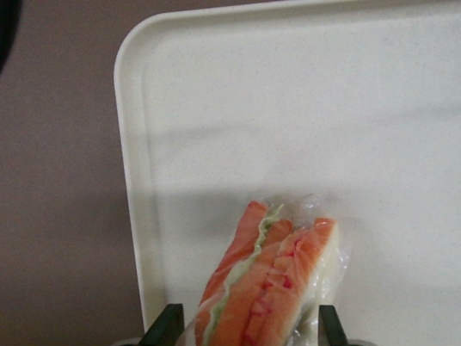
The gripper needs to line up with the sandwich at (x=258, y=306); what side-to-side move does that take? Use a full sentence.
Measured left/right from the fingertips, the sandwich at (x=258, y=306) sits 0.5 centimeters to the right.

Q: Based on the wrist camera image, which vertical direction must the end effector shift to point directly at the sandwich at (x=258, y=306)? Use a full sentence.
To point straight at the sandwich at (x=258, y=306), the robot's hand shifts in its camera picture up.

